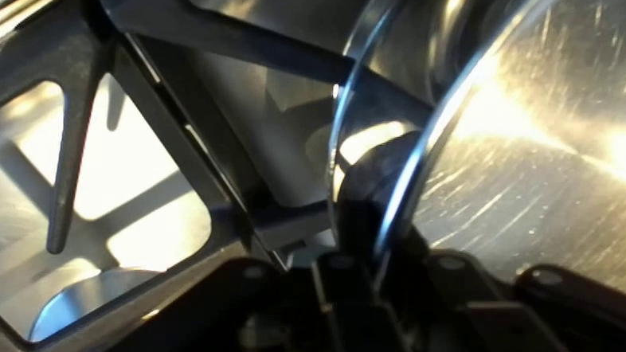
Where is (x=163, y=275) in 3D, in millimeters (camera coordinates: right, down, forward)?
(-63, 42, 242)

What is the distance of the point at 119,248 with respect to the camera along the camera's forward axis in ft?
0.978

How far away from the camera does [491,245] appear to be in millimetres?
187

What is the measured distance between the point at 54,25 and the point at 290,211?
0.113 m

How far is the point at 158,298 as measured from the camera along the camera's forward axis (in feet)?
0.789

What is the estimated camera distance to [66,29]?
189mm

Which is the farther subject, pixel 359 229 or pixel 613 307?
pixel 359 229

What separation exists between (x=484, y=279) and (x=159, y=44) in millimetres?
144

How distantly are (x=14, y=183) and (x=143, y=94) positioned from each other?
0.099m

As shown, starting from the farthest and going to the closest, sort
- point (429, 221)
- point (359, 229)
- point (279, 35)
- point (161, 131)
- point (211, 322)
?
point (161, 131)
point (279, 35)
point (429, 221)
point (359, 229)
point (211, 322)

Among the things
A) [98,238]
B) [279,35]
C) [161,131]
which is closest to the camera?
[279,35]

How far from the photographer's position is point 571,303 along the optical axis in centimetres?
11.8

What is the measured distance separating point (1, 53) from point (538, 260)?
0.192 metres

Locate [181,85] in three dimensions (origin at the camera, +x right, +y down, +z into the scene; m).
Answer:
(-0.051, -0.035, 0.222)

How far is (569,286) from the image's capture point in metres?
0.123

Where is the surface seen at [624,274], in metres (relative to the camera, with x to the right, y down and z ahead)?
(0.100, 0.032, 0.200)

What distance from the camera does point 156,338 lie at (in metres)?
0.098

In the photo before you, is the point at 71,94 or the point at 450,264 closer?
the point at 450,264

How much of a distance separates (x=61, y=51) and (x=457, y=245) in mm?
143

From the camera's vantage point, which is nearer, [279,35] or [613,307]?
[613,307]

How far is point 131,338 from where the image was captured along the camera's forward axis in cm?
9.8

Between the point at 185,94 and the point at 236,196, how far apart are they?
4.8 cm

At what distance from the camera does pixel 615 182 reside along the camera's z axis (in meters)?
0.185
